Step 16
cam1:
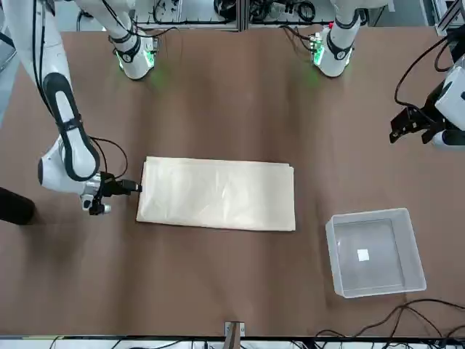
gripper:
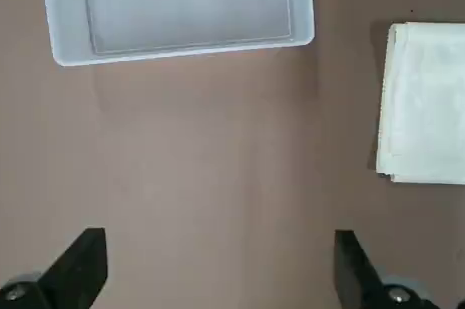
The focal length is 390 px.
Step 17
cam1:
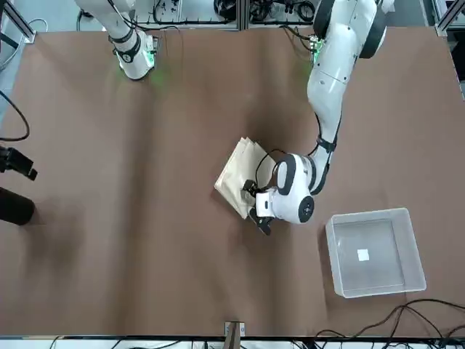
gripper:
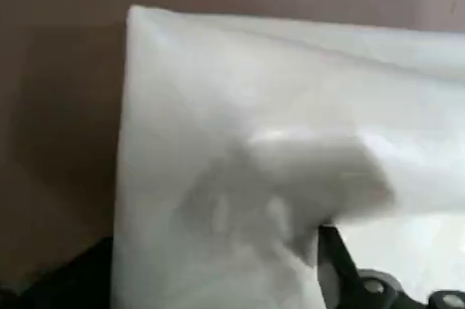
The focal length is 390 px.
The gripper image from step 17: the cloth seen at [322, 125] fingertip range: 0.064 meters
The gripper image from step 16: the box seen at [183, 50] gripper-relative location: Left: 0.074 meters, up: 0.083 meters and forward: 0.350 meters
